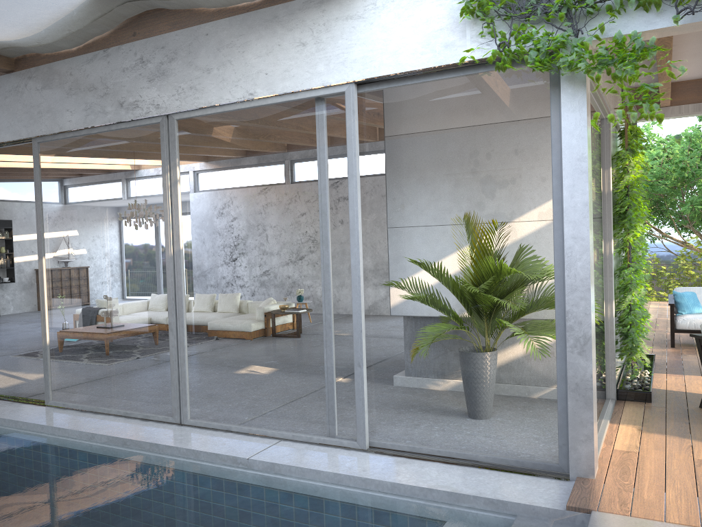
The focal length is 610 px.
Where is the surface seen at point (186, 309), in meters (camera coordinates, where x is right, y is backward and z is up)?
(-1.44, -5.32, -0.40)

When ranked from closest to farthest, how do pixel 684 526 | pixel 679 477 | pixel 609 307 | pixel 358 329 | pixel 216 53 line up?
pixel 684 526, pixel 679 477, pixel 358 329, pixel 216 53, pixel 609 307

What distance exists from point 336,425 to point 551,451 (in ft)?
5.16

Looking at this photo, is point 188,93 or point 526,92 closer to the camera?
point 526,92

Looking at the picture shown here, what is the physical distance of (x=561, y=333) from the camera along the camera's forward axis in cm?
394

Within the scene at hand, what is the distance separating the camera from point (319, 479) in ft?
13.7

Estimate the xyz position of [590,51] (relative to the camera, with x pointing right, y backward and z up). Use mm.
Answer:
(1422, -3609, 1259)

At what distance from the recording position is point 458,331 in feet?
14.0

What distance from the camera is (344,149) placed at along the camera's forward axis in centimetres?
453

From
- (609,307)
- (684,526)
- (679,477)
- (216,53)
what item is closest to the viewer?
(684,526)

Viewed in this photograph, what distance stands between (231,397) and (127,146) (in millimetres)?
2470

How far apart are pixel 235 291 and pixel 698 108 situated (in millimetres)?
9088

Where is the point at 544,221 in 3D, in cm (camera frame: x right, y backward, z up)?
(126, -397, 28)

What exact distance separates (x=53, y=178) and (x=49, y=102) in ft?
2.43

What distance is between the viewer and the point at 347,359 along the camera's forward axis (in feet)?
15.1

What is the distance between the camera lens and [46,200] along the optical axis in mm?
6109

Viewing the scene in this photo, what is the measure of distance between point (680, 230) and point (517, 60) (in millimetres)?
18574

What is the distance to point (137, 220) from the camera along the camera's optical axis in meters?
5.54

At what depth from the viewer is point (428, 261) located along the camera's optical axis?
171 inches

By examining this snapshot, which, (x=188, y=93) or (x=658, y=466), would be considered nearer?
(x=658, y=466)

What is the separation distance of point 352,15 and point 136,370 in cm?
365

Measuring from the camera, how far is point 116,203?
5657 millimetres

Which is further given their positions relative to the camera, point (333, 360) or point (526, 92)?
point (333, 360)
